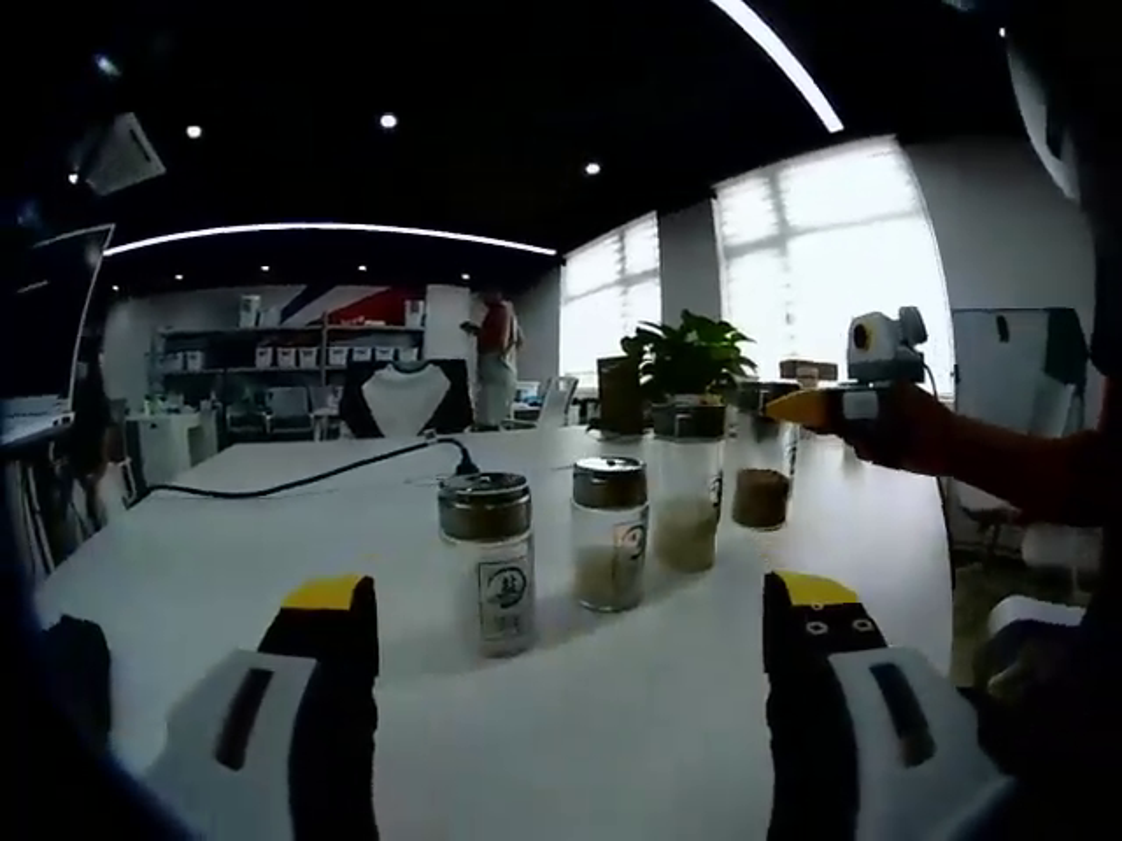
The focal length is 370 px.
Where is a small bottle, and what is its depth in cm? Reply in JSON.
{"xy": [609, 486], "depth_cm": 19.9}
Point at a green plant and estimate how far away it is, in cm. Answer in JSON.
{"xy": [695, 358], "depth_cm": 93.9}
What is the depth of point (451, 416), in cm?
117.5
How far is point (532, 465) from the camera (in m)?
0.663
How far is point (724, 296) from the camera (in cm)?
257.2
